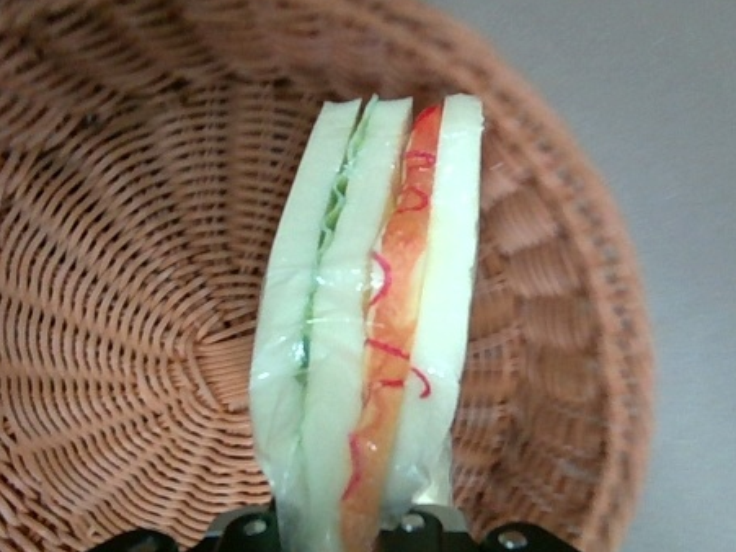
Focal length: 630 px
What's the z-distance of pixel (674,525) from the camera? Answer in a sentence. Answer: The range from the camera to pixel (674,525) is 0.271 m.
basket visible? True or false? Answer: True.
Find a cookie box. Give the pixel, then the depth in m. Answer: I can't answer that: there isn't a cookie box in the photo.
